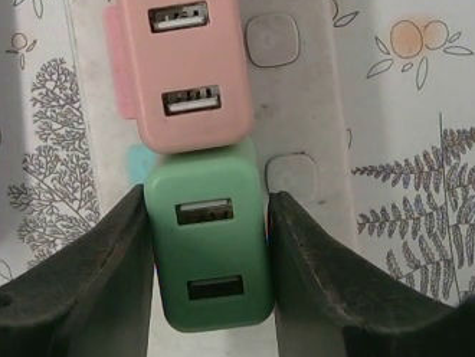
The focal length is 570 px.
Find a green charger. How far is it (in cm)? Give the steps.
Pixel: (203, 196)
Endpoints: (196, 153), (226, 327)
Size in the image = sqrt((226 - 196)^2 + (327 - 153)^2) = 177 px
Real size: about 4.0 cm
Distance from the camera = focal length * real size / size in the image = 570 * 4.0 / 177 = 12.9 cm
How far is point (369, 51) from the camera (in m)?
0.20
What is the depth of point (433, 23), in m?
0.19
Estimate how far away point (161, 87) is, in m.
0.12
